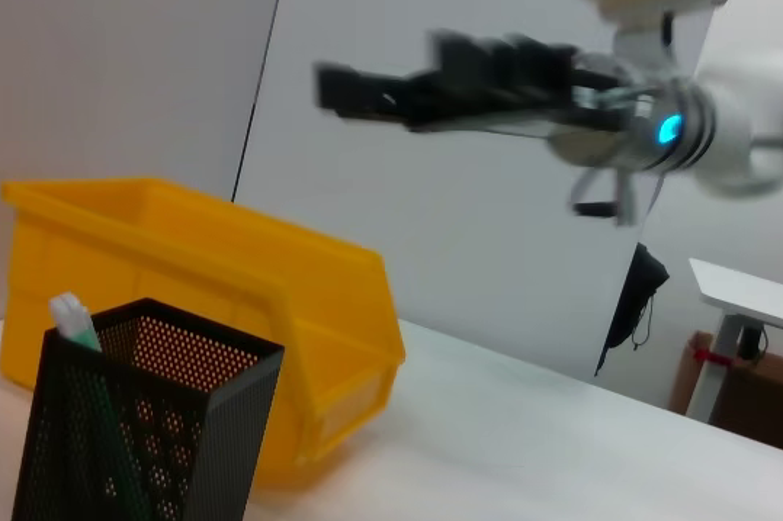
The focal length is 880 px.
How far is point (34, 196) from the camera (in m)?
0.486
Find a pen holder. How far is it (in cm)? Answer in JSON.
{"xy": [144, 433], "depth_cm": 32.8}
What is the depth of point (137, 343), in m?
0.401
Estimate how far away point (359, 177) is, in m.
0.911
